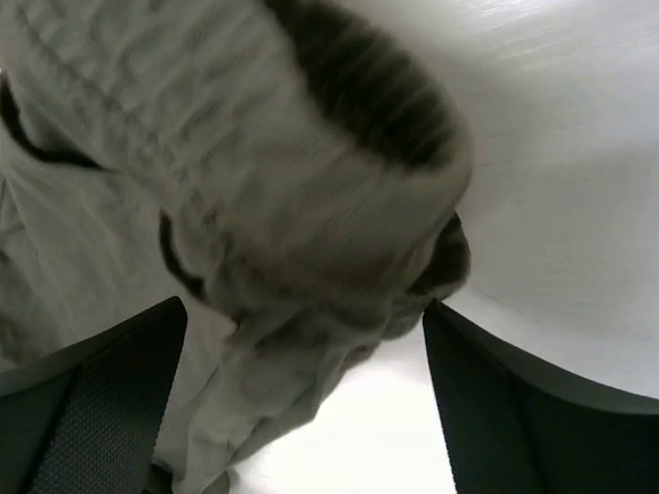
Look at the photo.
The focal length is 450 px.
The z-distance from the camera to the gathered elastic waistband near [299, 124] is 13.1 cm.
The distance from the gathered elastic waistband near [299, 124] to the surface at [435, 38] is 4.7 cm.
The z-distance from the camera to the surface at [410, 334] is 19.5 cm.
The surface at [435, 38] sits 13.2 cm from the camera.
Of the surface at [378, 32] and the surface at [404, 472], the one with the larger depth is the surface at [404, 472].
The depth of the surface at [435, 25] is 13.0 cm.
